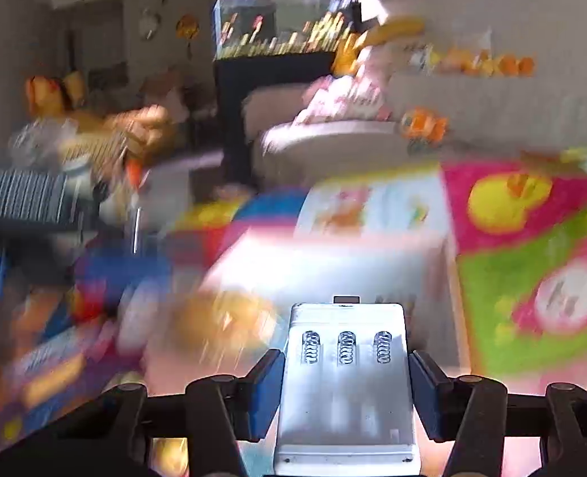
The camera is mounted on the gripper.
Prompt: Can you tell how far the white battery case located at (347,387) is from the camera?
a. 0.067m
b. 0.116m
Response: b

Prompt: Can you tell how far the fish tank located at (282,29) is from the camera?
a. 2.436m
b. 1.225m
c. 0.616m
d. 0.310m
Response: a

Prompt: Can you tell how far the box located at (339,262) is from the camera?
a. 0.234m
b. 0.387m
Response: b

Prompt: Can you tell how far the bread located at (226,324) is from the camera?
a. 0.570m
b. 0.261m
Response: b

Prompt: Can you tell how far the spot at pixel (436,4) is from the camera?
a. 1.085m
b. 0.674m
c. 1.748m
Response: c

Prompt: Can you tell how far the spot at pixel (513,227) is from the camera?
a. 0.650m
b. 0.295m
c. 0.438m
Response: c

